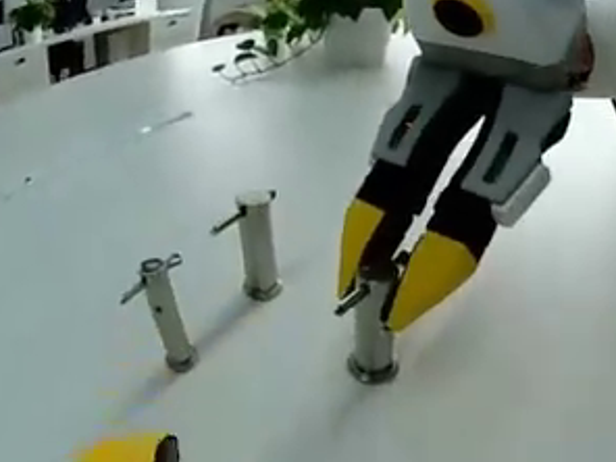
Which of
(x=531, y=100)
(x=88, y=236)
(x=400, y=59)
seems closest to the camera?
(x=531, y=100)

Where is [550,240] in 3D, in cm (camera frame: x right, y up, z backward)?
(19.6, -0.7, -32.0)

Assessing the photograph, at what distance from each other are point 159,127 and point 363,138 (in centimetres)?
27.3

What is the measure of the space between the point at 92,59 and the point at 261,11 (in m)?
2.536

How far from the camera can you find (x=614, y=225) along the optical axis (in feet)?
1.106

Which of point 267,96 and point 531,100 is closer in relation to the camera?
point 531,100

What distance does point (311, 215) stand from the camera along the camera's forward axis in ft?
1.170

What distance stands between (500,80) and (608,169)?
0.392m

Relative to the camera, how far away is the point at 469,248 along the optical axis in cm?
17.7

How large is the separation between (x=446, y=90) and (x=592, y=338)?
0.578ft

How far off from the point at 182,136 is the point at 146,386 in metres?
0.373

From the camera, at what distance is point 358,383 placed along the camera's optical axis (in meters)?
0.214

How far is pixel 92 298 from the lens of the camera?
27.7 cm

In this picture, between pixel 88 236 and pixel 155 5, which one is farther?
pixel 155 5

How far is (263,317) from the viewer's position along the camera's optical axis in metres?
0.259

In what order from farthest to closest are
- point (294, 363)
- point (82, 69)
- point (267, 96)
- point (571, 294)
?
point (82, 69) > point (267, 96) > point (571, 294) > point (294, 363)

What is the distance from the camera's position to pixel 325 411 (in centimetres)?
20.2

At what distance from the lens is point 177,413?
0.663 ft

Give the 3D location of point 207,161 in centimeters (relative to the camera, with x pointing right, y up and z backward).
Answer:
(-10.9, 7.3, -45.7)

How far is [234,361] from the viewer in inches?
9.11

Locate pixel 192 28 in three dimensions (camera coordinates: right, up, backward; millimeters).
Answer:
(-985, 1561, -3135)

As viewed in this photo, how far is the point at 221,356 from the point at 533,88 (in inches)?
8.26
